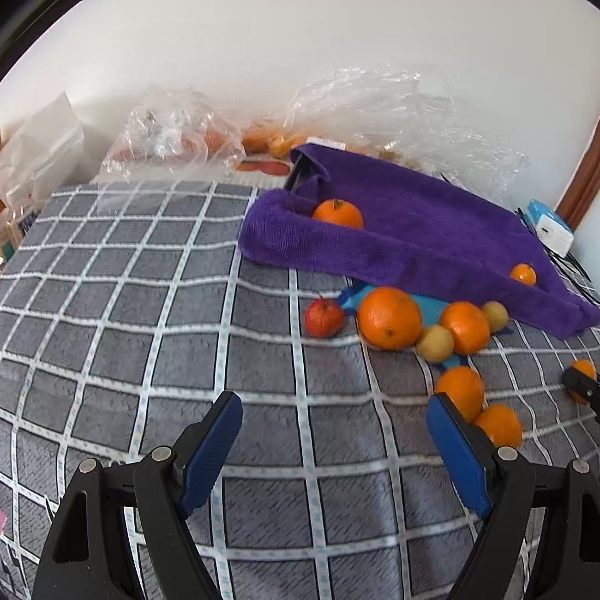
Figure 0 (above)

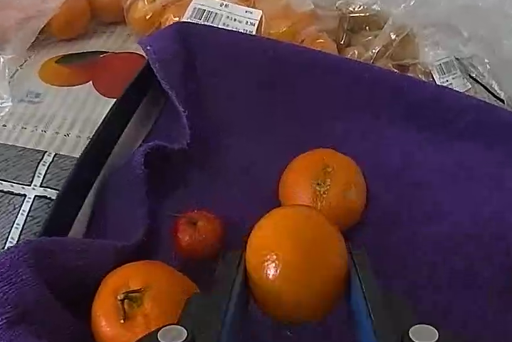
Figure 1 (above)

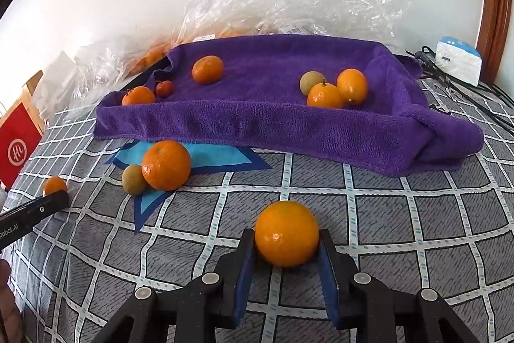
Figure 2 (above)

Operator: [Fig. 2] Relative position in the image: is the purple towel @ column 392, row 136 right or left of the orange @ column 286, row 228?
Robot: right
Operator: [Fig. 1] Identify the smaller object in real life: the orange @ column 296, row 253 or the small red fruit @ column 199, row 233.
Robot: the small red fruit
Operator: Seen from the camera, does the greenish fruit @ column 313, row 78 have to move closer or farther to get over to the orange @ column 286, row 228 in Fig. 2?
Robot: closer
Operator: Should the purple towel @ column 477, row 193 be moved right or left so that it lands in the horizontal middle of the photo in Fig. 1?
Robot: left
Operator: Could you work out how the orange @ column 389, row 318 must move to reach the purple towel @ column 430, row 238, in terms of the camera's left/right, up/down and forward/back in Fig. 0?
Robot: 7 cm to the right, 9 cm up, 12 cm forward
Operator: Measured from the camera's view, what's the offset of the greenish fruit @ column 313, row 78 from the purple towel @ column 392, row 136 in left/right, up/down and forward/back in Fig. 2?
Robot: 4 cm to the left, 7 cm up, 7 cm forward
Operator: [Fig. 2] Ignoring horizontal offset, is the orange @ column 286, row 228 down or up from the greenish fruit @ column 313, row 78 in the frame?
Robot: down
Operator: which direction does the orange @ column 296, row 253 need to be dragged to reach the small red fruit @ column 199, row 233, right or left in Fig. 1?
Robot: left
